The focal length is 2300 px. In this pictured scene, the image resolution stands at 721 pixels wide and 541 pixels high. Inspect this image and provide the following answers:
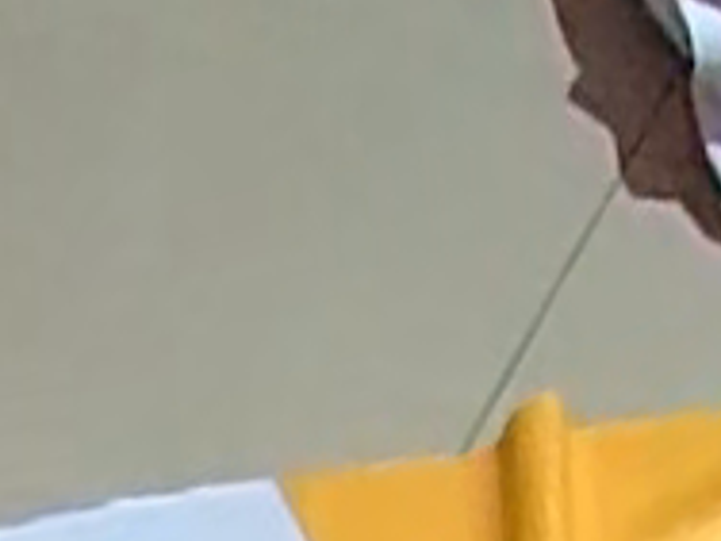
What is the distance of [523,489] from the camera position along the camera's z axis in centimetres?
59.8

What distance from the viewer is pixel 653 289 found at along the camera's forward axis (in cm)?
69.7

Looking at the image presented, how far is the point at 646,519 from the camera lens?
0.610 meters

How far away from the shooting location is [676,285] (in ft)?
2.294

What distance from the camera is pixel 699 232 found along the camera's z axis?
2.302 ft

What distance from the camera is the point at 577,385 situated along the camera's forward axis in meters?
0.691

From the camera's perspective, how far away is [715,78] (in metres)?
0.693

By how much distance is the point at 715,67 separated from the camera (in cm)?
69.0
